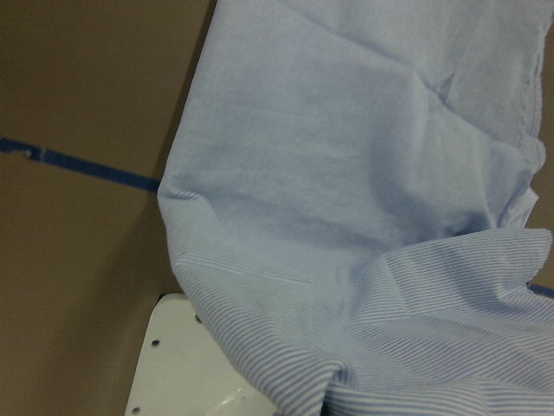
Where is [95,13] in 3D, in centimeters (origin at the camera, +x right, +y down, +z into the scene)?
(-12.9, -13.9, 28.4)

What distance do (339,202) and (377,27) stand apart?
0.478 ft

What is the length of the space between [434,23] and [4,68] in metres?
0.338

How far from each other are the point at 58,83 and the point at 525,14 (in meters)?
0.407

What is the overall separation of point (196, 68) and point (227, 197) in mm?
98

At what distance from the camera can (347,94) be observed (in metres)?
0.330

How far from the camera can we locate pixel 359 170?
34.4cm

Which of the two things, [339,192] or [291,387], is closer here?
[291,387]

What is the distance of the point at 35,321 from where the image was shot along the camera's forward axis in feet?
1.007

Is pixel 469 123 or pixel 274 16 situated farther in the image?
pixel 469 123

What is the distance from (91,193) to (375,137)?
0.232 metres

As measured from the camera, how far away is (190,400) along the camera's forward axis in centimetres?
34.8

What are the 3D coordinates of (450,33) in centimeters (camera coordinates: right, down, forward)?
(15.3, -15.7, 35.5)

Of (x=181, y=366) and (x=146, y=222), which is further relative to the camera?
(x=181, y=366)

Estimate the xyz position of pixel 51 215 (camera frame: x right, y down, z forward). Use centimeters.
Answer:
(-16.6, 0.4, 29.6)

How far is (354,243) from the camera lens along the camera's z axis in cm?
35.0

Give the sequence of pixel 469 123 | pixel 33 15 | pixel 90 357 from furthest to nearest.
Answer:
pixel 469 123 > pixel 90 357 > pixel 33 15

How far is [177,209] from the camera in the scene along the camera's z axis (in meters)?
0.292

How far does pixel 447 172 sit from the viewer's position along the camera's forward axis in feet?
1.216

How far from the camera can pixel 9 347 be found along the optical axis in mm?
305

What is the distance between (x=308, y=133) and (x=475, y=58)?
179 millimetres

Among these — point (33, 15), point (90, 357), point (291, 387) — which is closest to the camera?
point (291, 387)

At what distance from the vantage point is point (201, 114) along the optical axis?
299 mm
